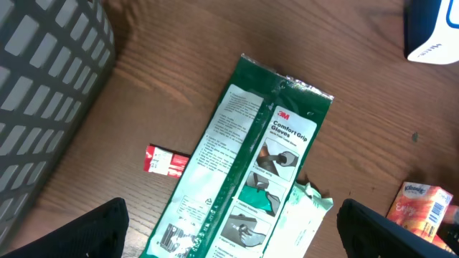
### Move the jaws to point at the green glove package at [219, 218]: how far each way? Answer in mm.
left: 14, down: 151

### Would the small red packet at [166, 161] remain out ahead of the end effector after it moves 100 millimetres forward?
Yes.

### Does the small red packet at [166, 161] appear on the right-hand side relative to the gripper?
No.

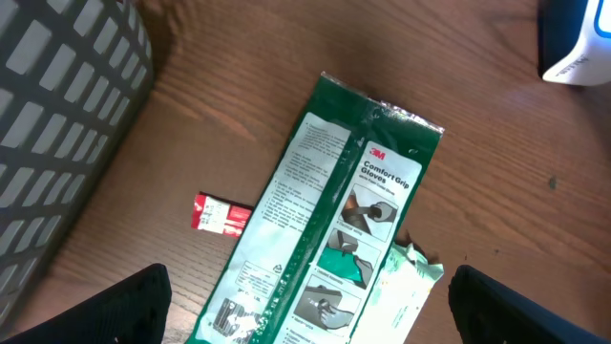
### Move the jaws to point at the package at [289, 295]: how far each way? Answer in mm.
left: 16, down: 152

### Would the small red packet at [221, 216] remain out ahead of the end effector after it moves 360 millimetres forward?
No.

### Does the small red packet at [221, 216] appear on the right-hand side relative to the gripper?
No.

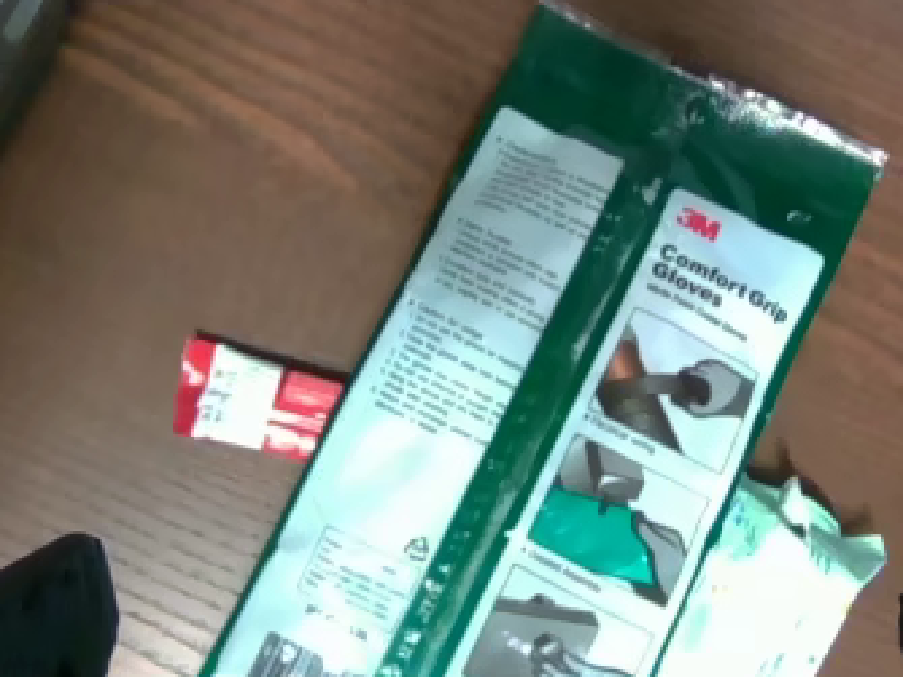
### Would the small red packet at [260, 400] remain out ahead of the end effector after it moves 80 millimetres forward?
Yes.

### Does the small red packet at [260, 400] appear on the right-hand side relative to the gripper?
No.

